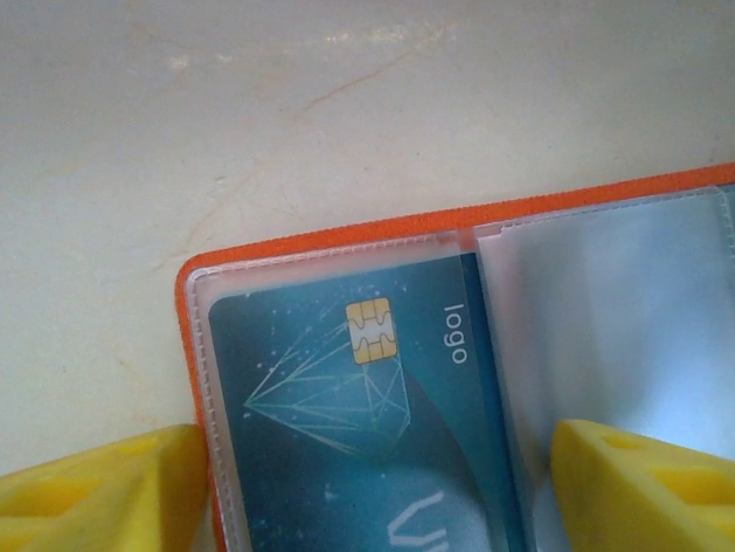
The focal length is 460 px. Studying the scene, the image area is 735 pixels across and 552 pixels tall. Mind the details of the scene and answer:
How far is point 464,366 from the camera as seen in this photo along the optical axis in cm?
8.5

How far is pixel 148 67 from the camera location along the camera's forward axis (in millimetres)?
93

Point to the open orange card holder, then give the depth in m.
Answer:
(346, 235), 0.091 m

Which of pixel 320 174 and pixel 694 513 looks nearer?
pixel 694 513

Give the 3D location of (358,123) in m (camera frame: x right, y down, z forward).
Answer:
(-0.002, -0.032, 0.097)

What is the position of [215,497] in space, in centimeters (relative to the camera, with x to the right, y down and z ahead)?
(-2.8, 4.1, 8.5)

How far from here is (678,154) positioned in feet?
0.34

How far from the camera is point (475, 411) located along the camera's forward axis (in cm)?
8.5

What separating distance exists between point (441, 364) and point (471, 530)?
32 mm

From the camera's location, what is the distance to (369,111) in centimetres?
9.7

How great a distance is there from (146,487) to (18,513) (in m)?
0.02

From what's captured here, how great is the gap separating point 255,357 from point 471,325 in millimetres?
40

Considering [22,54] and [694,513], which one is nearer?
[694,513]

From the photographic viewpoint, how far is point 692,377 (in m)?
0.09

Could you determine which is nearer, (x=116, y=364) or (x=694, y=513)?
(x=694, y=513)

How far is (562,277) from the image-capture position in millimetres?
90

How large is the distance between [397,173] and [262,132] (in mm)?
29

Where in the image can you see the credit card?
[334, 392]

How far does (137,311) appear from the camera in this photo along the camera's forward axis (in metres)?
0.09
